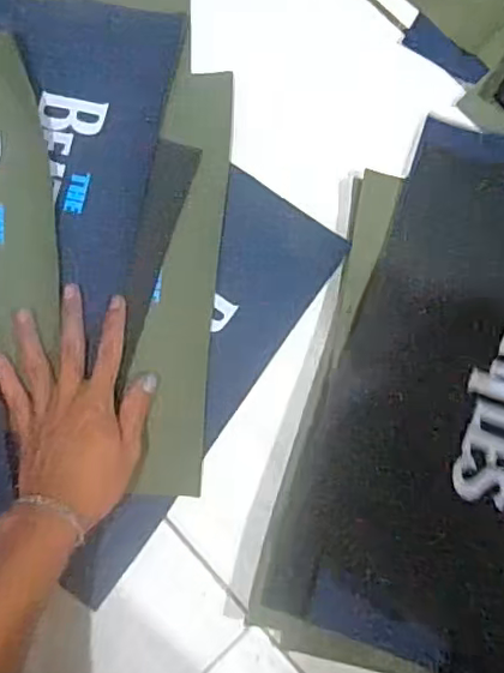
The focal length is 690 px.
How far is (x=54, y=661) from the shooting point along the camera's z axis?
0.57 m

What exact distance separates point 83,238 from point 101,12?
0.19 meters

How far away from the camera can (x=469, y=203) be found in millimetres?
526

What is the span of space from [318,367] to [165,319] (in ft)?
0.40

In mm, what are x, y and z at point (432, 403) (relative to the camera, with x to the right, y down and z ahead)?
(126, 43, 505)

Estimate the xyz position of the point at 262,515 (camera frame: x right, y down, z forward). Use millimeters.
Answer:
(6, 126, 526)

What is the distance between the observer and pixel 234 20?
539 mm

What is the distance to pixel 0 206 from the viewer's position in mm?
534

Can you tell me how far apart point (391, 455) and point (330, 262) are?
14.6cm

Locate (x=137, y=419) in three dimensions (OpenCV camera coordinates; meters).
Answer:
(-0.085, 0.057, 0.513)

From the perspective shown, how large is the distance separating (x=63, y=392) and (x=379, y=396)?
232 millimetres

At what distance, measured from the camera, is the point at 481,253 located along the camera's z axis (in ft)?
1.70

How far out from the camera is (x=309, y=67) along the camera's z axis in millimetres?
544

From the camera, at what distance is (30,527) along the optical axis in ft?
1.45

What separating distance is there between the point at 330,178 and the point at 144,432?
0.24 meters

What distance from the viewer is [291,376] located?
1.744 feet

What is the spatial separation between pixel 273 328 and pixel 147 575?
20.4 cm

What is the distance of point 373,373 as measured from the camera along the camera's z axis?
520mm
